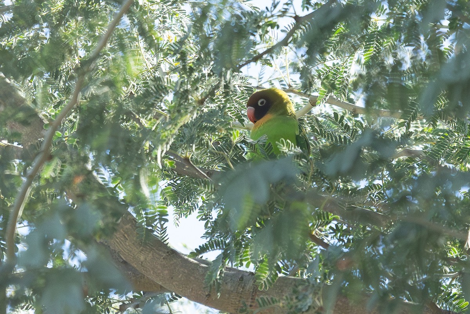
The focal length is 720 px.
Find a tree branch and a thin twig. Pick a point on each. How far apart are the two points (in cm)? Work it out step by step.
Tree branch: pixel (189, 167), depth ~ 55.2 cm
Thin twig: pixel (344, 106), depth ~ 73.6 cm
Difference in the image plane ~ 15.9 cm
Depth difference = 73.6 - 55.2 = 18.4 cm
Total distance = sqrt(difference in the image plane**2 + depth difference**2) = sqrt(15.9**2 + 18.4**2) = 24.3 cm
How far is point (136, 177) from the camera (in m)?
0.460
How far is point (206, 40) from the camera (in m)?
0.500
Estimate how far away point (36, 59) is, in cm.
50.4
